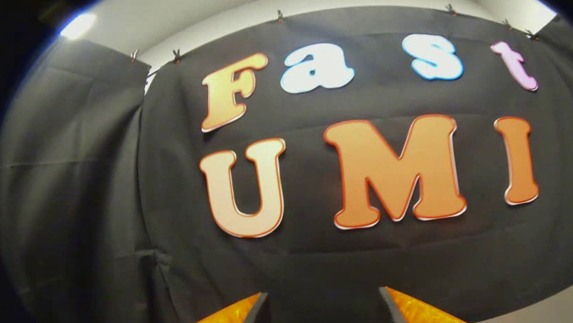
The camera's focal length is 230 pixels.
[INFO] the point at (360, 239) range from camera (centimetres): 51.6
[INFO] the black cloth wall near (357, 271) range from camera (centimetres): 50.3
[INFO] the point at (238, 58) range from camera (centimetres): 81.1
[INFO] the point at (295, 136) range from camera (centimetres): 63.3
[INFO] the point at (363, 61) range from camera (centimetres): 62.8
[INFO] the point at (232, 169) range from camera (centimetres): 69.2
